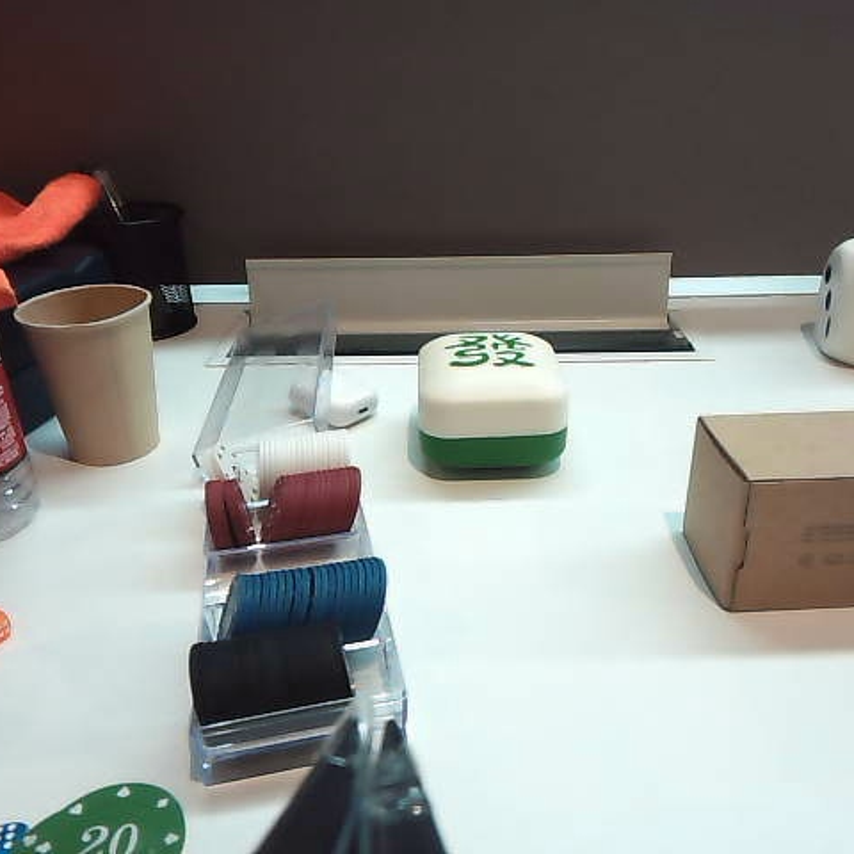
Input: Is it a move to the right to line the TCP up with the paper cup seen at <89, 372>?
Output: no
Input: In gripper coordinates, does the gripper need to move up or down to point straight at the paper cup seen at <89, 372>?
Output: down
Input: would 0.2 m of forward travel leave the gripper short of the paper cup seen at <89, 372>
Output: yes
